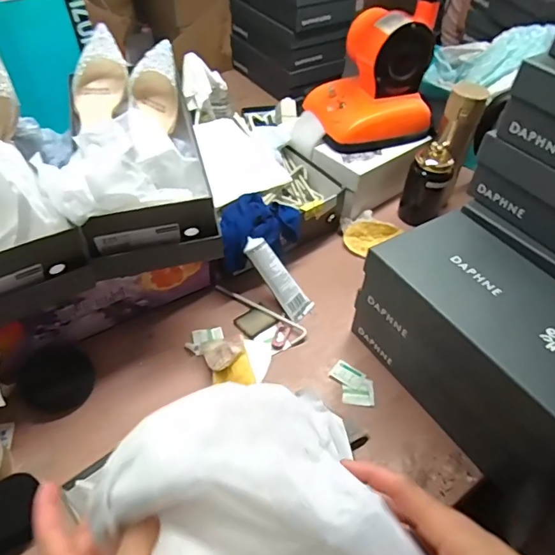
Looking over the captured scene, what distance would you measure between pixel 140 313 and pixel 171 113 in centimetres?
30.9

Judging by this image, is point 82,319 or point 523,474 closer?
point 523,474

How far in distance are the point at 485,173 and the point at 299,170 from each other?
366 mm

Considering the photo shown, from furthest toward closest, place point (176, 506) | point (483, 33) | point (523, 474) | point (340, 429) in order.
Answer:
point (483, 33) > point (523, 474) > point (340, 429) > point (176, 506)

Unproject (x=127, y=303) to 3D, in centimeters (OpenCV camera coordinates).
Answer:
(-22.1, 3.9, 70.1)

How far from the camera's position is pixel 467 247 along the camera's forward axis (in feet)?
1.936

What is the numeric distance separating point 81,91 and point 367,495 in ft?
2.113

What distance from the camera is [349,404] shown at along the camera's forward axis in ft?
2.159

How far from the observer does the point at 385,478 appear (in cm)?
32.4

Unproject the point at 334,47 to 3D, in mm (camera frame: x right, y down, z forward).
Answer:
(138, -558, 1156)

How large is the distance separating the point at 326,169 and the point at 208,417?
24.58 inches

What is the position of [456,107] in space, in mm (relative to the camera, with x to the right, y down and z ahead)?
(307, -292, 819)

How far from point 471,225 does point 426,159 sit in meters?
0.257

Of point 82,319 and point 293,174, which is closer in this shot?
point 82,319

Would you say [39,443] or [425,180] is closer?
[39,443]

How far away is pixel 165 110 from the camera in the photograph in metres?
0.703

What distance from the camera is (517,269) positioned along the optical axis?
0.568 metres

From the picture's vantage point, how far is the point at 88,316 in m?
0.679

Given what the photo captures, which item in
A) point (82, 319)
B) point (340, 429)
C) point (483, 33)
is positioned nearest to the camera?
point (340, 429)

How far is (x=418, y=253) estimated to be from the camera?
578 mm

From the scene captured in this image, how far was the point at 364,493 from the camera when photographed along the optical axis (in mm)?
318

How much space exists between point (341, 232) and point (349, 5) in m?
0.593

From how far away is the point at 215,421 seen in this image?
0.357 meters
